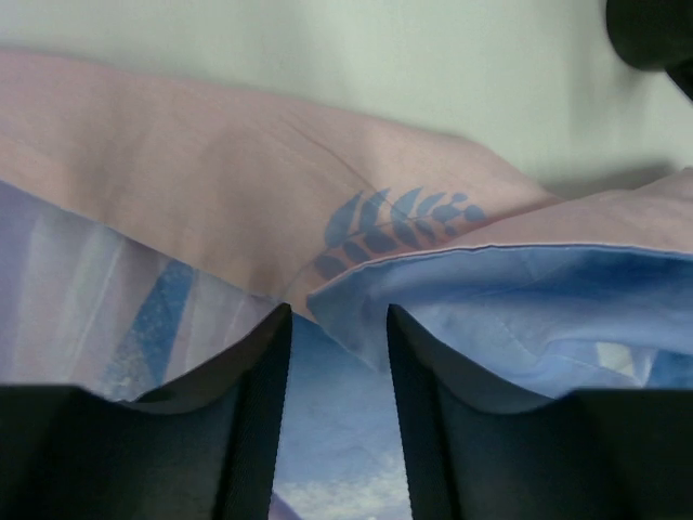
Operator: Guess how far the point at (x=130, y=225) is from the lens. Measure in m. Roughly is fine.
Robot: 0.14 meters
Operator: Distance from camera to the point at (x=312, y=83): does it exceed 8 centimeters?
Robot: yes
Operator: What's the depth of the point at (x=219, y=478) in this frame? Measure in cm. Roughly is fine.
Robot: 6 centimeters
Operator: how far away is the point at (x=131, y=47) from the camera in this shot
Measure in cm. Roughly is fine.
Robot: 13 centimeters
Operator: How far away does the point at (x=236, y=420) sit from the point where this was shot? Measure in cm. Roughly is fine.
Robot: 6 centimeters
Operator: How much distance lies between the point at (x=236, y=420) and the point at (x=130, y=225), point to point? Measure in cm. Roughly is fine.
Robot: 10 centimeters
